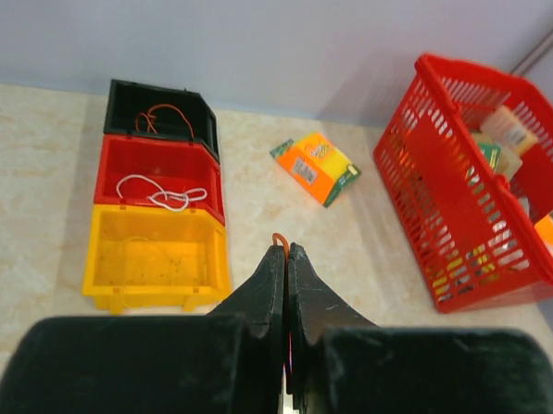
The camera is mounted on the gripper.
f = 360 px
Question: How far into the scene is the point at (358,278), counting from the camera?
(1) 966 millimetres (2) 399 millimetres (3) 621 millimetres
Answer: 3

Question: For this image, determine the depth of the point at (271,407).
(1) 109 millimetres (2) 70 millimetres
Answer: 2

Question: How far does the point at (140,94) lie from the point of view of this shot?
(1) 604 millimetres (2) 4418 millimetres (3) 2276 millimetres (4) 1173 millimetres
Answer: 1

Question: How far away from the viewer does the point at (191,231) sit?
(1) 1149 millimetres (2) 527 millimetres (3) 5448 millimetres (4) 2502 millimetres
Answer: 2

Question: Please tell me the depth of the point at (144,184) as seen from the camera.
(1) 1047 millimetres (2) 583 millimetres
Answer: 2

Question: From where this photo was taken, how far away is the point at (320,321)?
(1) 73 millimetres (2) 163 millimetres (3) 109 millimetres
Answer: 1

Question: how far away is the point at (548,41) from the point at (271,407)
(1) 612 millimetres (2) 987 millimetres
Answer: 2

Question: Range to the point at (548,41)?
(1) 757 millimetres (2) 417 millimetres (3) 1377 millimetres (4) 229 millimetres
Answer: 1

